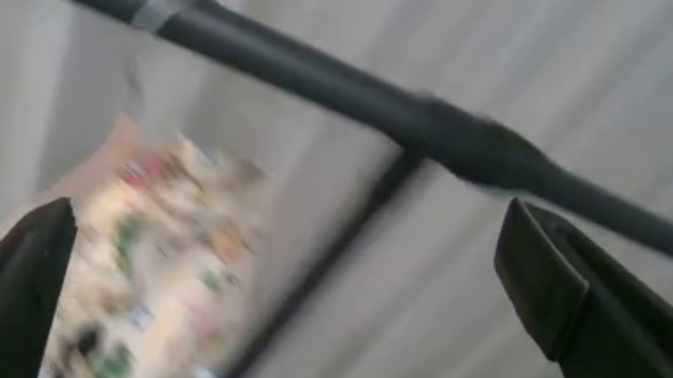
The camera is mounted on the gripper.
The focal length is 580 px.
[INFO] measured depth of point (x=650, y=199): 116.1cm
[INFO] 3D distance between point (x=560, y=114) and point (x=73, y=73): 78.0cm
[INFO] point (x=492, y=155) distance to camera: 30.1cm
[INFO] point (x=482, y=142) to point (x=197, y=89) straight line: 66.4cm
